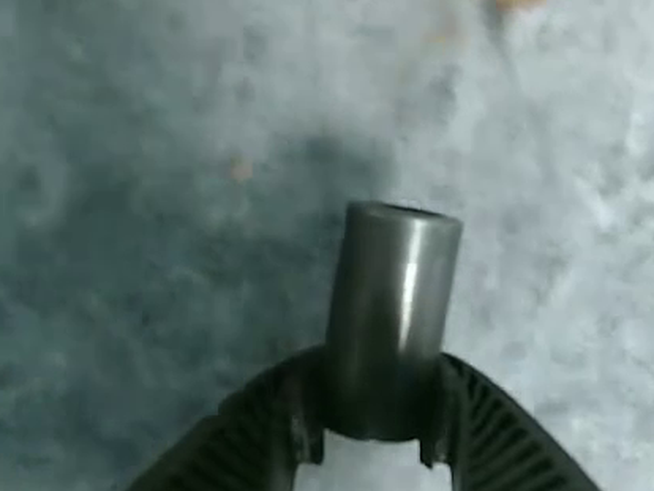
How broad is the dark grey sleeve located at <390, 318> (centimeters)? 1.9 centimeters
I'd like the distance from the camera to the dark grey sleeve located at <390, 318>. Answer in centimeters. Somewhere near 11.1 centimeters.
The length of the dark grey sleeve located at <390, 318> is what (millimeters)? Approximately 38 millimeters.
